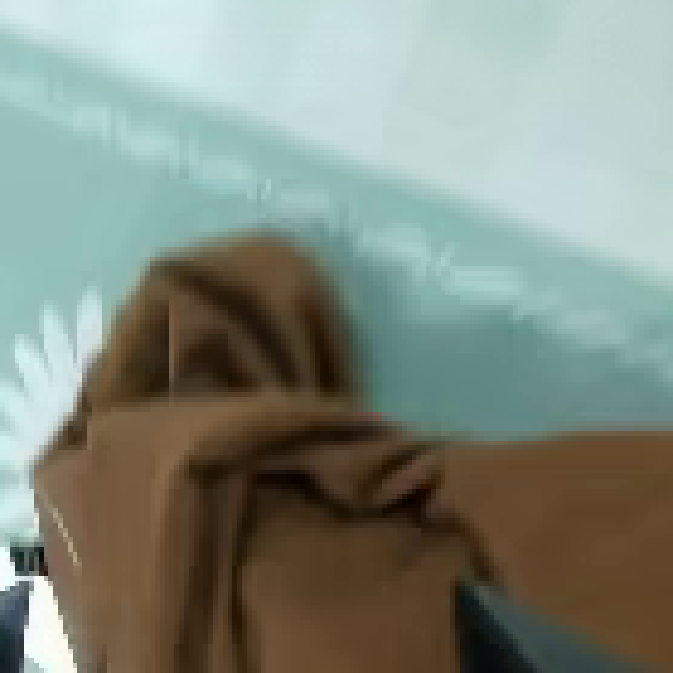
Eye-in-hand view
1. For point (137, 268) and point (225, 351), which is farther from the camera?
point (137, 268)
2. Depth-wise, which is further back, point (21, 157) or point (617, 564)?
point (21, 157)
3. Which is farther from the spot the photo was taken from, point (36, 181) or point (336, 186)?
point (36, 181)
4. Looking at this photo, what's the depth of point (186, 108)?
400mm
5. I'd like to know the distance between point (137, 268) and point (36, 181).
66mm
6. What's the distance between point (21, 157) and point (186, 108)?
89mm
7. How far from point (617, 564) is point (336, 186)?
149mm
